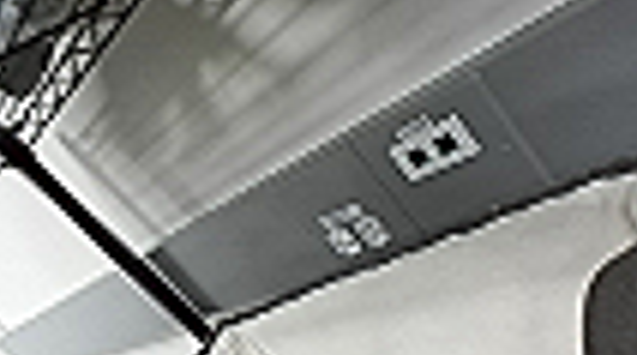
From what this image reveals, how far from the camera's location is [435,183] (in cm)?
40.3

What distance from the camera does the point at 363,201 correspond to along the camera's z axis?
0.46m

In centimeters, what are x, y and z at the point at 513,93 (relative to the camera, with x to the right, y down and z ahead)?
(12.5, -5.4, 32.6)

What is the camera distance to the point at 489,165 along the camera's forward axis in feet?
1.20

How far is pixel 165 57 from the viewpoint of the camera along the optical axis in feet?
1.79

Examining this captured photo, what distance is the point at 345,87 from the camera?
452mm

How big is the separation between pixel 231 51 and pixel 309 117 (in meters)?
0.09

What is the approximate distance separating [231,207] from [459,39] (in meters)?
0.32

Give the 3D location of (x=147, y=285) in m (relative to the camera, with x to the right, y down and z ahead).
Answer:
(-0.223, 0.143, 0.715)

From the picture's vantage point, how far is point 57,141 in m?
0.74

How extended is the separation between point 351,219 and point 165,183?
0.30 metres

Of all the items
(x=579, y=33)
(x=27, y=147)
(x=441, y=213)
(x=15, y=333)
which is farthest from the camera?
(x=15, y=333)

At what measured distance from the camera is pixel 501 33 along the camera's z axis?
0.35 m

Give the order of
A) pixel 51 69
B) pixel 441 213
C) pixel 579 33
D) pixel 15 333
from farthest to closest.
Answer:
pixel 15 333, pixel 51 69, pixel 441 213, pixel 579 33

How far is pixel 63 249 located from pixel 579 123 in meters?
0.85

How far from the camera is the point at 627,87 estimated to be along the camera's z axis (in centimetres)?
28.7

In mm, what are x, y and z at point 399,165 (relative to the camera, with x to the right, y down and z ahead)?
(65, -10, 412)

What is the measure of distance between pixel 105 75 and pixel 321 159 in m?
0.30

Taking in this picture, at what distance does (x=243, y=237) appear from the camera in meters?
0.60

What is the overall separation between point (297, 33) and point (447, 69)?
13.3cm

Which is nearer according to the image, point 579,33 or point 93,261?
point 579,33

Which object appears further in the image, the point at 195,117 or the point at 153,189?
the point at 153,189

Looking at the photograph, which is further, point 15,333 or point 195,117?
point 15,333
